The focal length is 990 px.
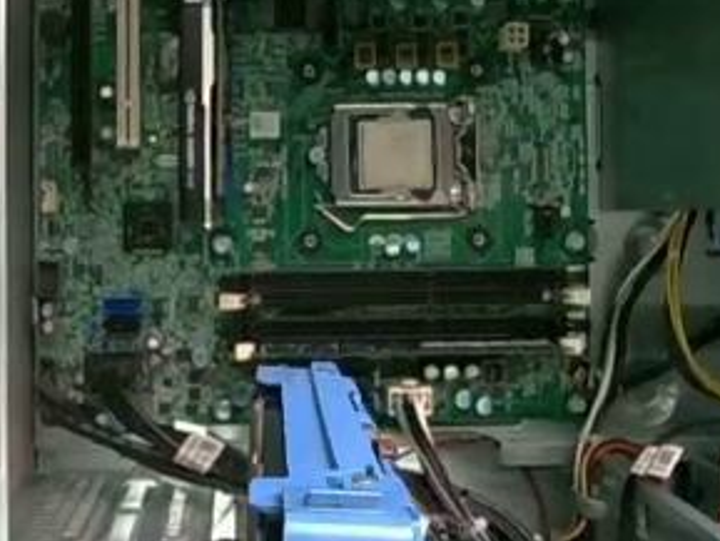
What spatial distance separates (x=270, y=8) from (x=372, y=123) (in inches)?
2.68

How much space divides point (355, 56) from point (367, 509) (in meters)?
0.313

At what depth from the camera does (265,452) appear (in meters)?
0.182

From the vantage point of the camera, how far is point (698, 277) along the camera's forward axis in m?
0.468

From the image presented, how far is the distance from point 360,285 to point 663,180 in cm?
13.2

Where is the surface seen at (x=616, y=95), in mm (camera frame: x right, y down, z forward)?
(112, -77, 439)

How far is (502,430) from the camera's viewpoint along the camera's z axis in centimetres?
46.0

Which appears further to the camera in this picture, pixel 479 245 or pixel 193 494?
pixel 479 245

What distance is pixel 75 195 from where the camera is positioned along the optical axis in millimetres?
421

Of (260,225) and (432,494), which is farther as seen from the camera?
(260,225)

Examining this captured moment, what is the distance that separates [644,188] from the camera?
41.4 centimetres

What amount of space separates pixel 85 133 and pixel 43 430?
13.2 centimetres

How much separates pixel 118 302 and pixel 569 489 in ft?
0.728

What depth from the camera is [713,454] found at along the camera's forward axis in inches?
17.88

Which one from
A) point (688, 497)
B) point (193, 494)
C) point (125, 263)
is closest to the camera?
point (193, 494)

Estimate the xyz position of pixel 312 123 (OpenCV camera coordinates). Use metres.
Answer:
(-0.021, -0.065, 0.433)

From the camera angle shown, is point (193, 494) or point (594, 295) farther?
point (594, 295)

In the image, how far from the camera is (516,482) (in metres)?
0.465

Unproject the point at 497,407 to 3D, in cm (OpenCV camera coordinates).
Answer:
(6.0, 6.0, 45.0)

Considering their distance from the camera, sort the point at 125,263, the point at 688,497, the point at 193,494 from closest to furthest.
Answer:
1. the point at 193,494
2. the point at 125,263
3. the point at 688,497

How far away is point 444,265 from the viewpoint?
1.452ft

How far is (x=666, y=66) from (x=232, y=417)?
0.230 m

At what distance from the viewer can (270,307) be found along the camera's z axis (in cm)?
42.6
